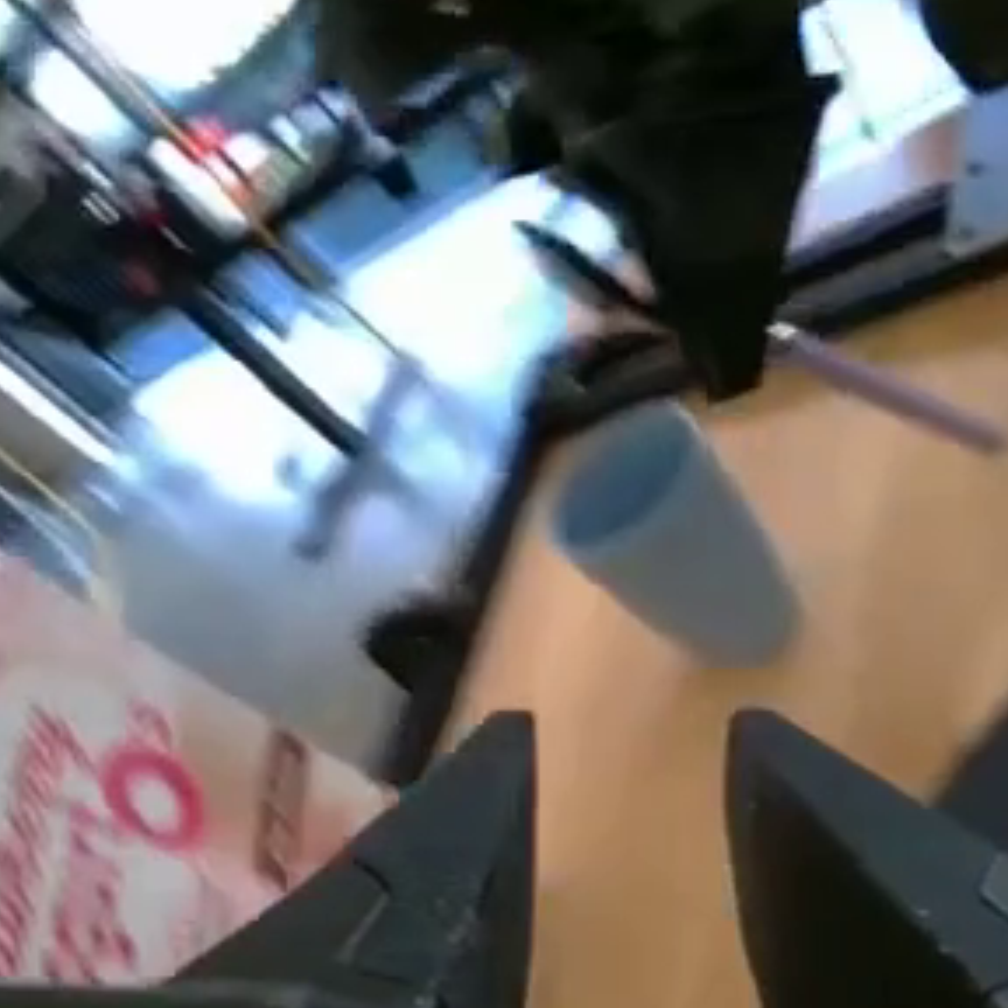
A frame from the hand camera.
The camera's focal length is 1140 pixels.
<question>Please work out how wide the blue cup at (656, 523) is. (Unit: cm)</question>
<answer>6.5 centimeters or so.</answer>
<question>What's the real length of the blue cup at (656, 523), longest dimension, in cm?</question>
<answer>12.3 centimeters.</answer>
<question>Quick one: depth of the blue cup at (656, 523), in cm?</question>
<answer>About 43.7 centimeters from the camera.</answer>
